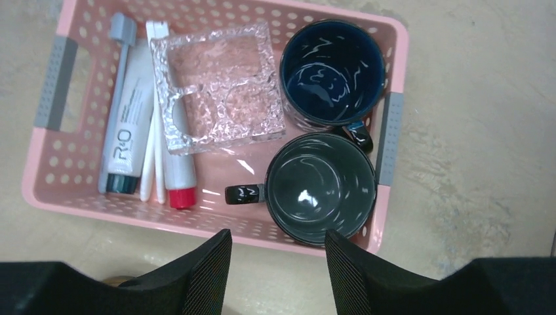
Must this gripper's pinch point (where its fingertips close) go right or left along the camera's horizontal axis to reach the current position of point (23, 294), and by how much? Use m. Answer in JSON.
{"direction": "left", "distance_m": 0.026}

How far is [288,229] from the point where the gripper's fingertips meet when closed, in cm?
8.0

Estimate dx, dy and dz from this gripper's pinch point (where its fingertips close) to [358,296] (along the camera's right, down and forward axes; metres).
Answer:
(0.023, 0.002, -0.067)

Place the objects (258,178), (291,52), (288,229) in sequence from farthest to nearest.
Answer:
(258,178), (291,52), (288,229)

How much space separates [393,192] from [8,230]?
0.425 meters

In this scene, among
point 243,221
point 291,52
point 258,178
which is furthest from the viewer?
point 258,178

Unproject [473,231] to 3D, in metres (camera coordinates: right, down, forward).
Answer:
(0.213, 0.079, 0.315)

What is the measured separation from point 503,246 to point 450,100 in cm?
17.4

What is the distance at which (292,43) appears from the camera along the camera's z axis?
234mm

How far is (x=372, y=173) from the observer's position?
0.755ft

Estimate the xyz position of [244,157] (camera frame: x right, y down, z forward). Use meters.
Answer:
(-0.042, -0.004, 0.314)

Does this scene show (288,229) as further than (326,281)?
No

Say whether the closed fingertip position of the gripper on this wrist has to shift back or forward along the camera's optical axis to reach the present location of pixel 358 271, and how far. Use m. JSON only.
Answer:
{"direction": "back", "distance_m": 0.065}

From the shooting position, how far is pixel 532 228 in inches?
12.45

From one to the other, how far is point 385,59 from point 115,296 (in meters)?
0.271

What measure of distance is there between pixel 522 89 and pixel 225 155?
35.2cm

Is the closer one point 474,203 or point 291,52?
point 291,52

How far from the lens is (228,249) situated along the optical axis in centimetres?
12.3

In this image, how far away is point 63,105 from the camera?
24.2 cm

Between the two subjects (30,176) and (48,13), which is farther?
(48,13)

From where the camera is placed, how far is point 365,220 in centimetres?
22.7

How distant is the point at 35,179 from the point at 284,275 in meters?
0.244

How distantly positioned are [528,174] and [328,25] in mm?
286

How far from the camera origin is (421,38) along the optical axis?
1.085ft

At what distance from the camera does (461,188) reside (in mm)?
319

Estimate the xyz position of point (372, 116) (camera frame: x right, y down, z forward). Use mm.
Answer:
(85, -42, 271)

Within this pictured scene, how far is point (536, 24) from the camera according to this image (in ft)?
1.096
